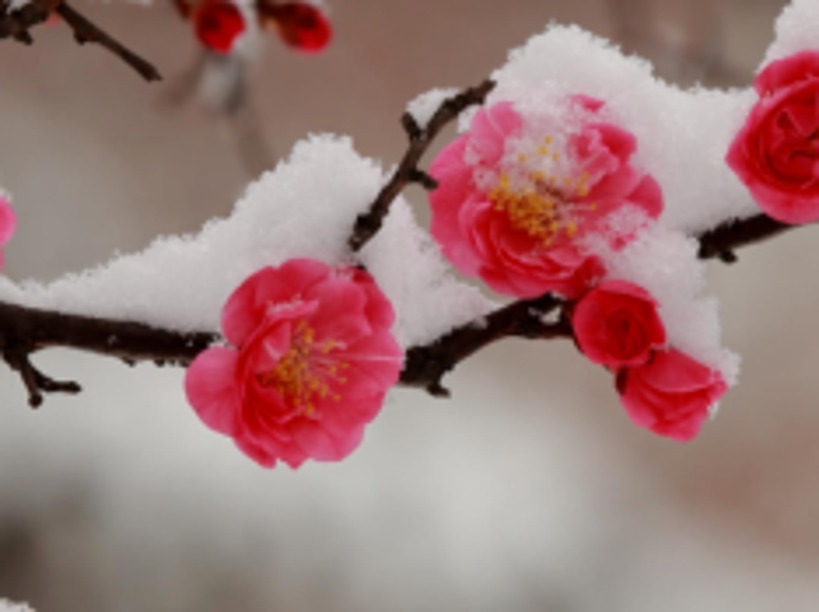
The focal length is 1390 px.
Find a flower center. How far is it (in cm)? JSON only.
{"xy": [540, 201], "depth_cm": 16.4}
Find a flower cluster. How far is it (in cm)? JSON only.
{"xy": [565, 239], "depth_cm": 16.6}
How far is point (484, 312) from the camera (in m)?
0.175
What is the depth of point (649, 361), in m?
0.164
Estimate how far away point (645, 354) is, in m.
0.161
